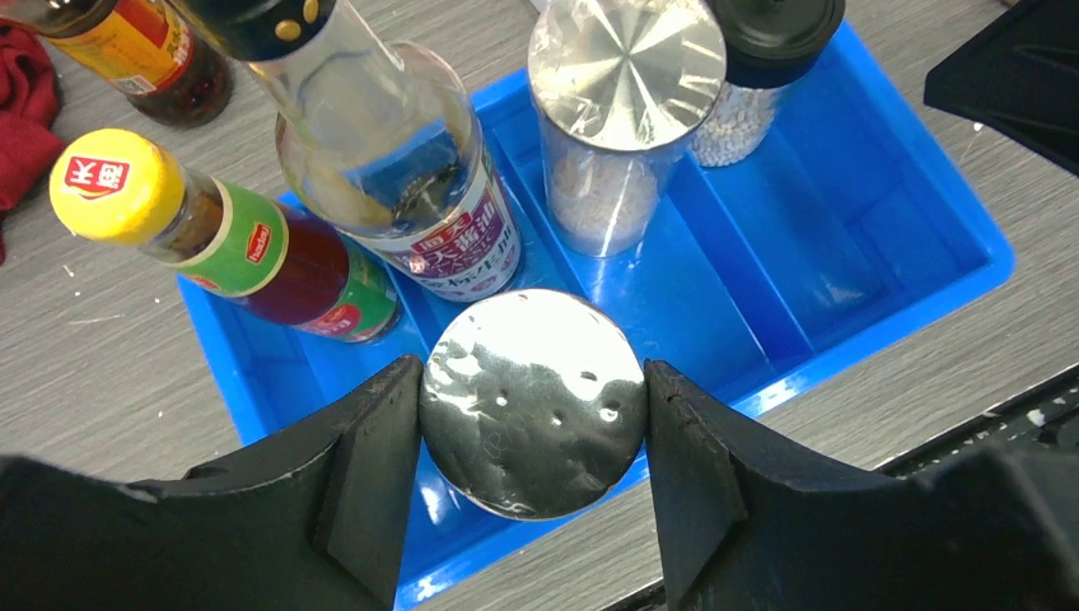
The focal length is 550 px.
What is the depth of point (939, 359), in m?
0.32
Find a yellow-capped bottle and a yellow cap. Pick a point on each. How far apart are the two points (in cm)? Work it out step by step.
Yellow-capped bottle: pixel (252, 248), depth ≈ 19.7 cm
Yellow cap: pixel (113, 181), depth ≈ 15.2 cm
Difference in the image plane ≈ 2.1 cm
Depth difference = 19.7 − 15.2 = 4.5 cm
Straight-line distance = √(difference in the image plane² + depth difference²) = √(2.1² + 4.5²) = 5.0 cm
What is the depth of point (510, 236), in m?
0.27
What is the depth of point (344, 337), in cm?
29.9
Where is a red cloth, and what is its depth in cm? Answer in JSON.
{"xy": [32, 147], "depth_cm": 34.6}
